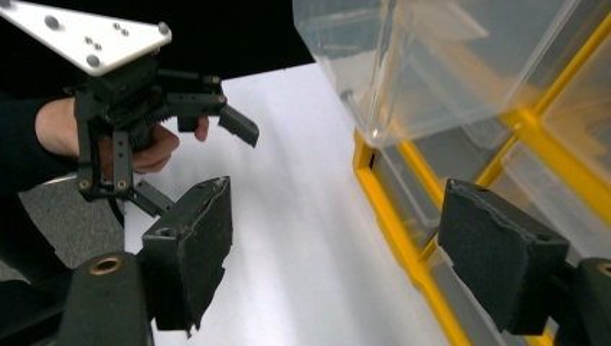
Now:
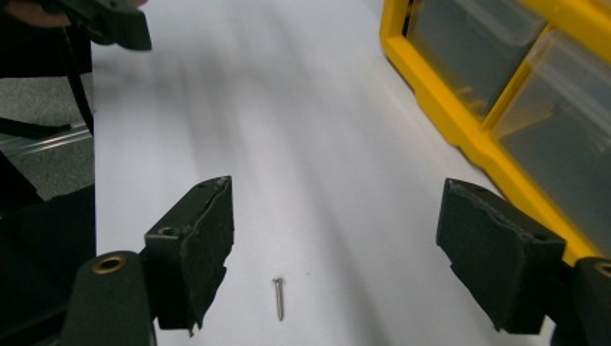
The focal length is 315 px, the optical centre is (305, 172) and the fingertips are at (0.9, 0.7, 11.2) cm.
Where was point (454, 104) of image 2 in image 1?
[400, 233]
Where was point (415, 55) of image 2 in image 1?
[377, 186]
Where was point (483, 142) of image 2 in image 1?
[418, 270]
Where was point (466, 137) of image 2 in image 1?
[406, 264]
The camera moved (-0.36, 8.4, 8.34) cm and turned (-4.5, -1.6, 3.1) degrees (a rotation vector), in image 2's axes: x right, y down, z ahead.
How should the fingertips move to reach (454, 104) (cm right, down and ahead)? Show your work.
In image 1: (400, 233)
Lens distortion: small
With the camera's turn undone = (400, 233) rotated by (4.5, 1.6, -3.1) degrees = (411, 203)
Disparity in y = 203 - 104 = 99 px
Pixels from centre = 203 - 172 = 31 px
Depth = (focal length × move down - pixels from centre × move ahead) / disparity = (315 × 8.4 - 31 × 8.34) / 99 = (2646 - 258.54) / 99 = 2387.46 / 99 = 24.1 cm
Right of the camera = (x - centre x) × depth / focal length = (454 - 305) × 24.1 / 315 = 11.4 cm
Down from the camera = (y - centre y) × depth / focal length = (104 - 172) × 24.1 / 315 = -5.2 cm
From the fingertips = (right, down, depth) - fingertips = (11.4, -5.2, 24.1) - (0.9, 0.7, 11.2) = (10.5, -5.9, 12.9) cm
Between the fingers? no
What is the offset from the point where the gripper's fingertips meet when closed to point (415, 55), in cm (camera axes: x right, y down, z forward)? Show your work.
In image 1: (377, 186)
Lens distortion: small
With the camera's turn undone = (377, 186) rotated by (4.5, 1.6, -3.1) degrees = (386, 157)
Disparity in y = 157 - 55 = 102 px
Pixels from centre = 157 - 172 = -15 px
Depth = (focal length × move down - pixels from centre × move ahead) / disparity = (315 × 8.4 - (-15) × 8.34) / 102 = (2646 - (-125.1)) / 102 = 2771.1 / 102 = 27.2 cm
Right of the camera = (x - centre x) × depth / focal length = (415 - 305) × 27.2 / 315 = 9.5 cm
Down from the camera = (y - centre y) × depth / focal length = (55 - 172) × 27.2 / 315 = -10.1 cm
From the fingertips = (right, down, depth) - fingertips = (9.5, -10.1, 27.2) - (0.9, 0.7, 11.2) = (8.6, -10.8, 16.0) cm
Between the fingers? no
